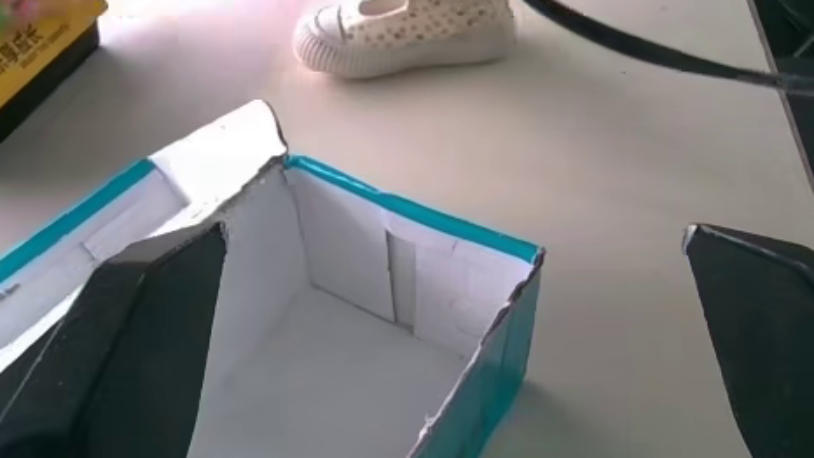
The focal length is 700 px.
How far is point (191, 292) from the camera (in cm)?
8.6
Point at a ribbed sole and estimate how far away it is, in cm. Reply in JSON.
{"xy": [481, 46], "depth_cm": 48.0}
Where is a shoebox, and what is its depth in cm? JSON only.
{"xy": [350, 376], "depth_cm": 30.7}
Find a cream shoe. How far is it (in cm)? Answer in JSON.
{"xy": [446, 18], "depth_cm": 46.5}
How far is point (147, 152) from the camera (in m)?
0.447
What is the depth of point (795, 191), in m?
0.373
